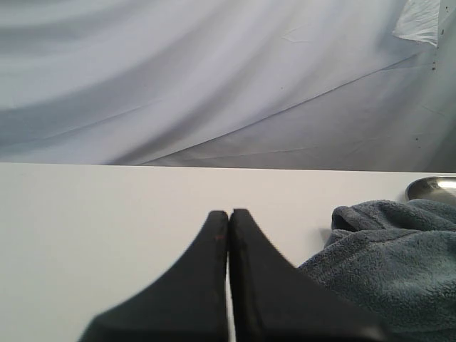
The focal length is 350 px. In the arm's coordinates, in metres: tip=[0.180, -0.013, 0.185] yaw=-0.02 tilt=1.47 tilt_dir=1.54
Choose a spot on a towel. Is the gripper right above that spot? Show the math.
Towel: at (392, 257)
Spot straight below the gripper: below the picture
Offset right in the picture ≈ 0.106 m
Offset up in the picture ≈ 0.079 m
Picture right, in the arm's axes = (cos(yaw), sin(yaw)) = (cos(-0.02), sin(-0.02)) = (1.000, -0.020)
Picture up, in the arm's axes = (-sin(yaw), cos(yaw)) = (0.020, 1.000)
Move = offset right × picture right + offset up × picture up = 0.106 × (1.000, -0.020) + 0.079 × (0.020, 1.000) = (0.108, 0.077) m
Target = tip + move = (0.180, -0.013) + (0.108, 0.077) = (0.288, 0.064) m
Length of the move = √(0.108² + 0.077²) = 0.133 m
Lined up (within 0.02 m)? 0.133 ≥ 0.02, so no
